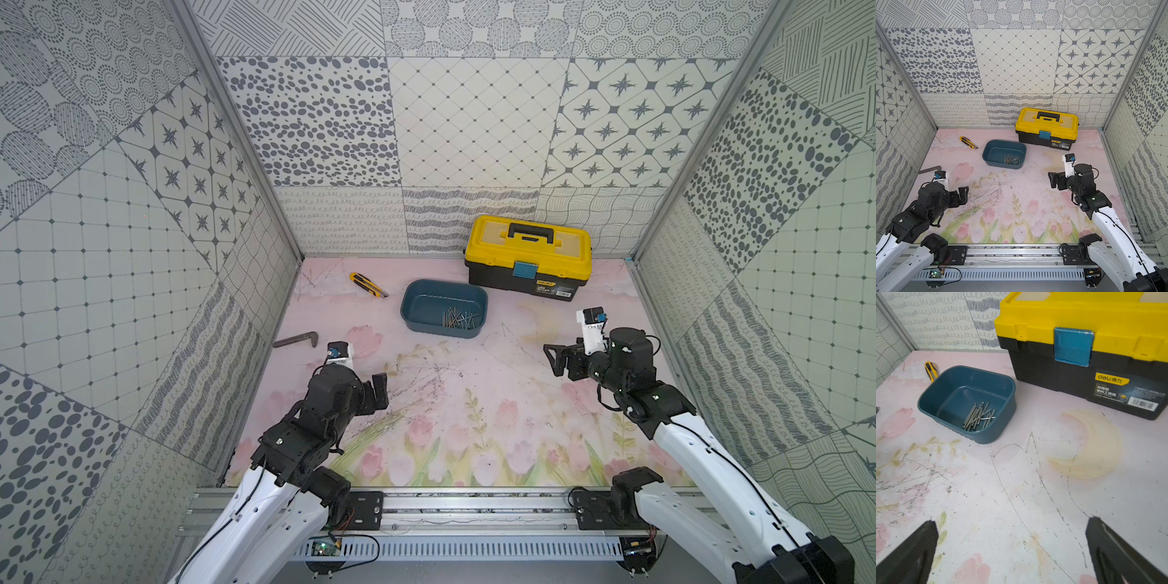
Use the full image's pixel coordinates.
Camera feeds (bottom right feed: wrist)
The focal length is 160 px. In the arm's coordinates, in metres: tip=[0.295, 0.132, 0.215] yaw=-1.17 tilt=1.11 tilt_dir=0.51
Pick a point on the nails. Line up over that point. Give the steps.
Nails: pixel (978, 415)
Spot straight below the gripper: (1037, 550)
Error right in the picture ≈ -0.127 m
Error up in the picture ≈ 0.275 m
Picture right, in the arm's axes = (cos(yaw), sin(yaw)) = (cos(-1.17), sin(-1.17)) = (0.390, -0.921)
Picture up, in the arm's axes = (-sin(yaw), cos(yaw)) = (0.921, 0.390)
Move = error right × picture right + error up × picture up = -0.127 × (0.390, -0.921) + 0.275 × (0.921, 0.390) = (0.204, 0.224) m
Target = tip + move = (0.295, 0.132) + (0.204, 0.224) = (0.499, 0.356) m
Distance to move = √(0.204² + 0.224²) = 0.303 m
Lined up to begin with (within 0.02 m)? 0.303 ≥ 0.02, so no
